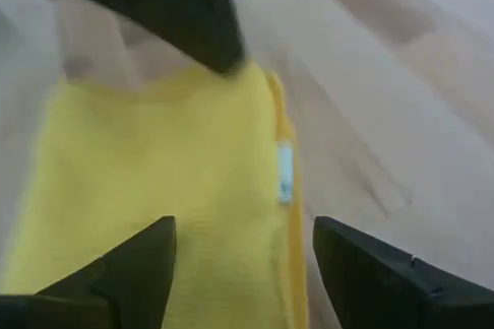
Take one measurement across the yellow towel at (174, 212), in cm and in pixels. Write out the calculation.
Real size ≈ 13.3 cm
Opposite edges: (19, 219), (300, 207)
Apparent size = sqrt((300 - 19)^2 + (219 - 207)^2) = 281 px
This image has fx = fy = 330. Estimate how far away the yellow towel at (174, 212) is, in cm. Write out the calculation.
Depth = focal length * real size / apparent size = 330 * 13.3 / 281 = 15.6 cm
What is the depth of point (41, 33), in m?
0.251
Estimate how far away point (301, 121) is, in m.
0.165
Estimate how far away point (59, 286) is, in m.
0.061
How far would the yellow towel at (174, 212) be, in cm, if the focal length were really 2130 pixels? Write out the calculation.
Depth = focal length * real size / apparent size = 2130 * 13.3 / 281 = 100.8 cm
